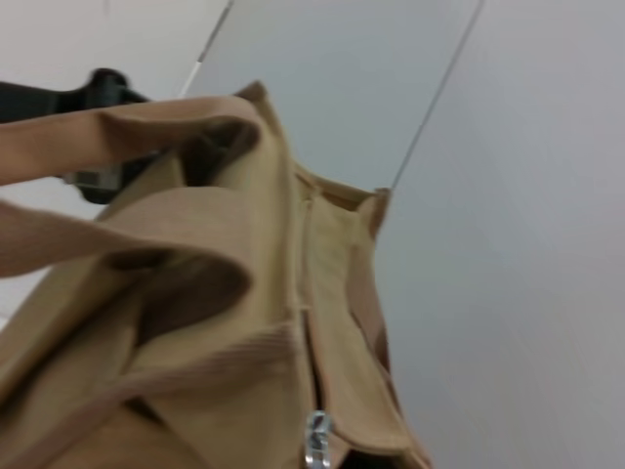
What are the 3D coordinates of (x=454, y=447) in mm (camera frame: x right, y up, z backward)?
(118, -184, -518)

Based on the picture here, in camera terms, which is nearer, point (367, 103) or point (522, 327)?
point (522, 327)

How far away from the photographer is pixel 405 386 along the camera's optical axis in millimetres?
554

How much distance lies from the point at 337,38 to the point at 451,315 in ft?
1.27

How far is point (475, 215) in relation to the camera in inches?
22.90

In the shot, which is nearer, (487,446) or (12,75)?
(487,446)

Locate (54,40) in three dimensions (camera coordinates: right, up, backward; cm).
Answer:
(-31.5, 23.3, -71.1)

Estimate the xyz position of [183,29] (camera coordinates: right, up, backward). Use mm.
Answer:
(-189, 286, -827)

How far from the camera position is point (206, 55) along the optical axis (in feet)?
2.79

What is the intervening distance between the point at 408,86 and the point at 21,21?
0.45m

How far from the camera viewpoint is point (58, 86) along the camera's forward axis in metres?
0.73

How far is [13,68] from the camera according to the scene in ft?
2.25

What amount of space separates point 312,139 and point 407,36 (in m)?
0.16

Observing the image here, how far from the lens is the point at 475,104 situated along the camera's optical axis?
2.052 feet

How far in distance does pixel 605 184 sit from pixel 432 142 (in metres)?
0.18

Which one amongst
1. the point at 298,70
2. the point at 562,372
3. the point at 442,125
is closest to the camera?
the point at 562,372

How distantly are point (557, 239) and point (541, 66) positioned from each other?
18.8cm

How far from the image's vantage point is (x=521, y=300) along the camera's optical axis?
0.53 meters

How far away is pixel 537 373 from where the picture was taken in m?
0.51

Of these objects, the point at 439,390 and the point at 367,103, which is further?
the point at 367,103

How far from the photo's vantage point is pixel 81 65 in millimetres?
742

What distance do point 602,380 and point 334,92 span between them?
0.43 m

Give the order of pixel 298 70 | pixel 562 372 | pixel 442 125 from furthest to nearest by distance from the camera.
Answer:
pixel 298 70, pixel 442 125, pixel 562 372
